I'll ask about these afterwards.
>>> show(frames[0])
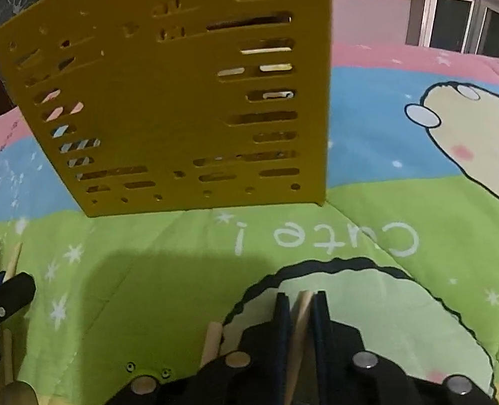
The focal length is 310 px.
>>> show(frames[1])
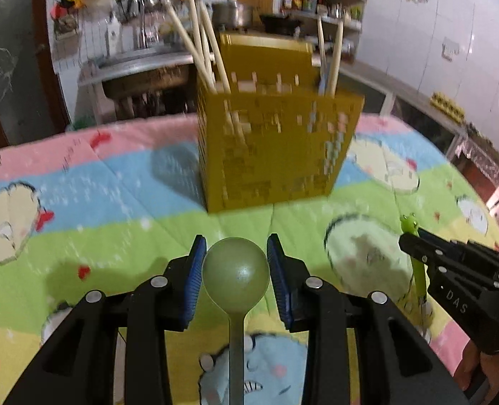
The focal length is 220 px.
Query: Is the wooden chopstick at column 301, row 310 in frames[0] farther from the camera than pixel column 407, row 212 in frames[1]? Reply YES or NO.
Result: NO
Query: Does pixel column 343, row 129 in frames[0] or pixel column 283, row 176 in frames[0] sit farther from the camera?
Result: pixel column 343, row 129 in frames[0]
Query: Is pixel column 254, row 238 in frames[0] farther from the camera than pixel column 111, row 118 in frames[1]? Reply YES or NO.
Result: NO
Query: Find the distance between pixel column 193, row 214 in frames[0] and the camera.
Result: 6.5 inches
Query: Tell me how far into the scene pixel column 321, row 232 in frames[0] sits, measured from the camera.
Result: 5.6 inches
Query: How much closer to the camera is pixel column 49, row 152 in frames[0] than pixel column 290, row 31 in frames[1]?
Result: 39.1 inches
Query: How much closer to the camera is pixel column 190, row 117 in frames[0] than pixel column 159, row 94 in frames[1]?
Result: 34.4 inches
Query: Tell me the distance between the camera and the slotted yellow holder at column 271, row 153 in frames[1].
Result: 7.5 inches
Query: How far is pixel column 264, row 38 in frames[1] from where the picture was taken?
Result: 7.0 inches
